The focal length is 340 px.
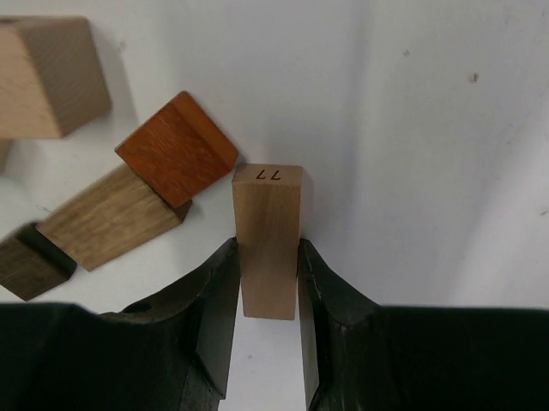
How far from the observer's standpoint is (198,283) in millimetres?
92

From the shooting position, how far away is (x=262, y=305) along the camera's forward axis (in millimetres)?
156

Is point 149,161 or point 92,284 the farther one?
point 92,284

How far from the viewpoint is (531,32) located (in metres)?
0.095

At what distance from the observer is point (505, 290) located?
152 mm

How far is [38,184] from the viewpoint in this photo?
14.4 cm

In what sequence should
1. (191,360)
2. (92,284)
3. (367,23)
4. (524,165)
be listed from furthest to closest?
(92,284)
(524,165)
(367,23)
(191,360)

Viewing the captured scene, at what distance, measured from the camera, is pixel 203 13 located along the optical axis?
0.100 metres

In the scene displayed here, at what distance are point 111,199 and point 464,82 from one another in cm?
12.9

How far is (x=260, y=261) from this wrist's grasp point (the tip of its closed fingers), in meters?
0.010

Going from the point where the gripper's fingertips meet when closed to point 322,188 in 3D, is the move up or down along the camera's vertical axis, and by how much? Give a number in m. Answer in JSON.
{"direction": "up", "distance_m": 0.024}

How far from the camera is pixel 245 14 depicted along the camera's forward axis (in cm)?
9.9

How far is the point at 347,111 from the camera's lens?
0.371ft

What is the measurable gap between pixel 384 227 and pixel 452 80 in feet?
0.198

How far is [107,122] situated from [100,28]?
0.032 metres

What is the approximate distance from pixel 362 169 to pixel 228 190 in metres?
0.053

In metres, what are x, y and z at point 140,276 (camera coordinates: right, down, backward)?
(-0.072, 0.037, -0.171)

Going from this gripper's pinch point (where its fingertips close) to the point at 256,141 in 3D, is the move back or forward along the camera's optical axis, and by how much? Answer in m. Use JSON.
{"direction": "back", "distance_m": 0.027}

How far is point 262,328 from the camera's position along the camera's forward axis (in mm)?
186

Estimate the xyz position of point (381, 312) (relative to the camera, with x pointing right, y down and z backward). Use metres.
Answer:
(0.010, 0.011, -0.034)

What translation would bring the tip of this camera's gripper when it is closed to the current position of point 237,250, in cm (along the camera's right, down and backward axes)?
(-1.2, 0.0, 1.8)

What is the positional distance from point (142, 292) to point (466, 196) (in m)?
0.161

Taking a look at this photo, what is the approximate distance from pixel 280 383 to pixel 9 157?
194 mm

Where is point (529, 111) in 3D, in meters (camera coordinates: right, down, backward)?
(0.080, -0.030, -0.107)

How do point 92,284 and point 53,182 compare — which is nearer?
point 53,182

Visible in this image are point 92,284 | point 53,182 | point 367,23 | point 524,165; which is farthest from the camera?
point 92,284
